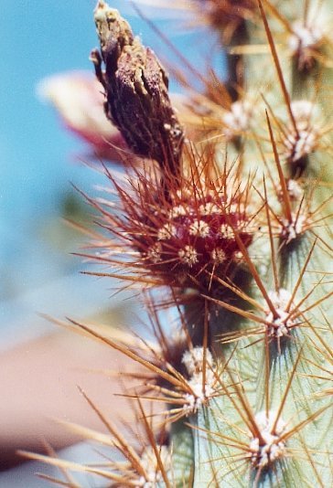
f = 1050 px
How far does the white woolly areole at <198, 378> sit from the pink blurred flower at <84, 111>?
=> 8 centimeters
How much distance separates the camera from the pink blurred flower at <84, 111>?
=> 24 centimeters
